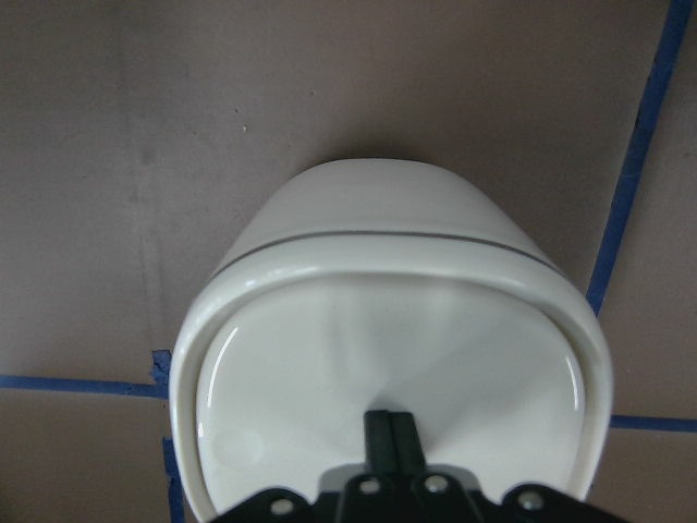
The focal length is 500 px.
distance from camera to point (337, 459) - 6.1 inches
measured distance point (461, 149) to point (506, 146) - 0.9 inches
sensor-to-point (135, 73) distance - 9.3 inches
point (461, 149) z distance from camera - 9.7 inches
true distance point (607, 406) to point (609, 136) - 5.8 inches
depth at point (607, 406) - 5.7 inches
